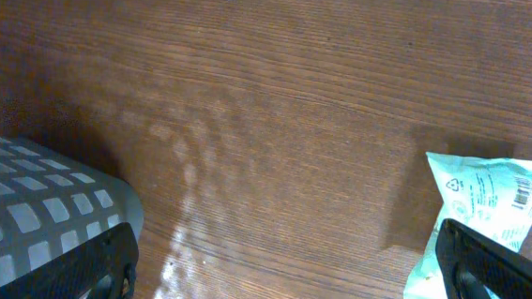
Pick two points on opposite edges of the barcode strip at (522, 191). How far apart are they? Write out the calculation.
True span ≈ 2.1 cm
Edges: (521, 208), (524, 178)
Span in pixels = √((524 - 521)² + (208 - 178)²) = 30 px
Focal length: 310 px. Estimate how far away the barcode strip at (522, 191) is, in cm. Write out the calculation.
Distance from the camera = focal length · true span / span in pixels = 310 · 2.1 / 30 = 21.7 cm
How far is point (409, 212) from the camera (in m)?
0.255
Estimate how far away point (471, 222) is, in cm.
20.7
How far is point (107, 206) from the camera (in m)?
0.257
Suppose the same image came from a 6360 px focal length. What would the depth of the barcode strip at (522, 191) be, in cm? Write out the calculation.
Distance from the camera = focal length · true span / span in pixels = 6360 · 2.1 / 30 = 445.2 cm
